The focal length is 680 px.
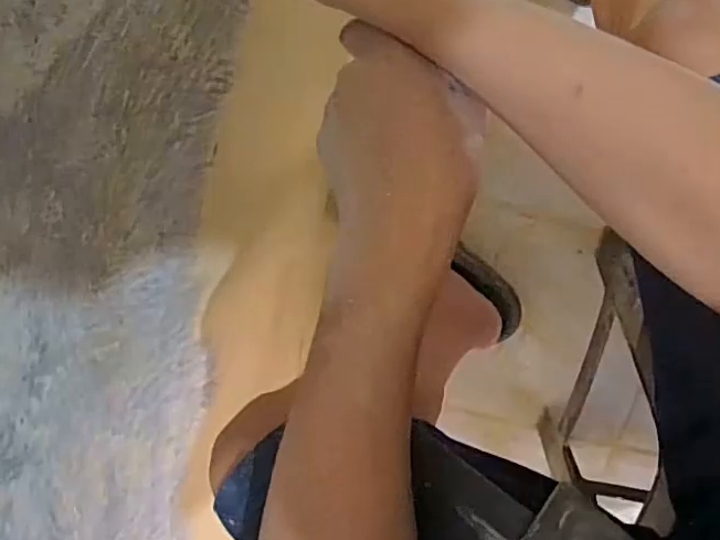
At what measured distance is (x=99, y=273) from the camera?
35.7 cm

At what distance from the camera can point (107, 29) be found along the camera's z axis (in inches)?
11.52

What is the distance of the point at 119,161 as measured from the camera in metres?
0.347

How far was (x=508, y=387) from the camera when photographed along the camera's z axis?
3.002ft

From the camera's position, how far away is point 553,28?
0.265 meters

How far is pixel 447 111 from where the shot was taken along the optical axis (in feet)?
1.011
